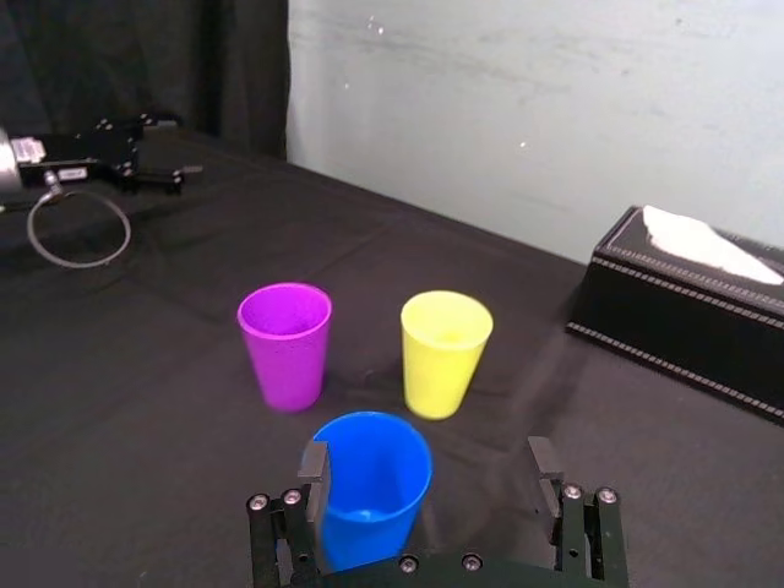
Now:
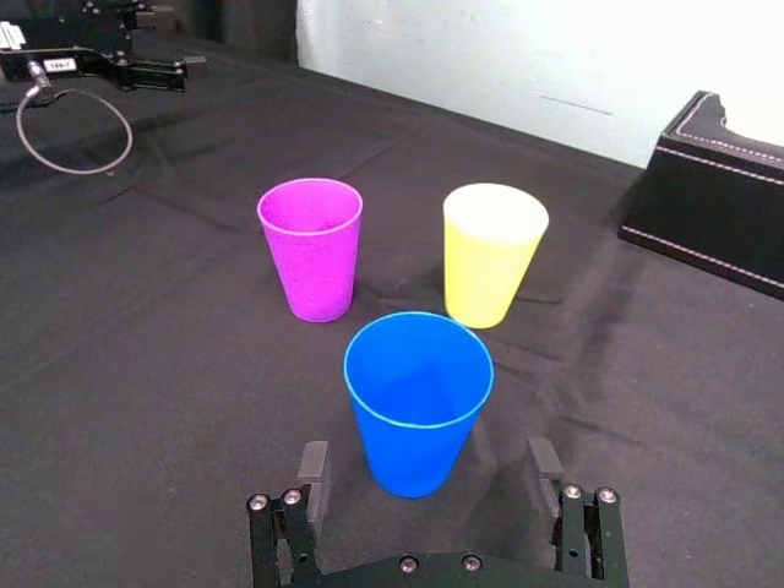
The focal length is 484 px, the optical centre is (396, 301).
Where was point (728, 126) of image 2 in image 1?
[652, 242]
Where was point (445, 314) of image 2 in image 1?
[401, 408]
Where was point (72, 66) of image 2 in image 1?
[83, 174]
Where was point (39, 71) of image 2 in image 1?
[54, 180]
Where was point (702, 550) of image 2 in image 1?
out of view
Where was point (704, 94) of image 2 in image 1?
[635, 210]
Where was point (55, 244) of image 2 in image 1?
[51, 331]
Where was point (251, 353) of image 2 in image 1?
[226, 441]
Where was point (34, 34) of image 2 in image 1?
[53, 148]
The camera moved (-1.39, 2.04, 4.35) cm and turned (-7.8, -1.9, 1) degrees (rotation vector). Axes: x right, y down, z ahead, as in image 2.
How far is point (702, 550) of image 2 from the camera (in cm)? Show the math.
Same point in image 1: out of view, so can't triangulate
Depth by eye ≈ 23.1 cm
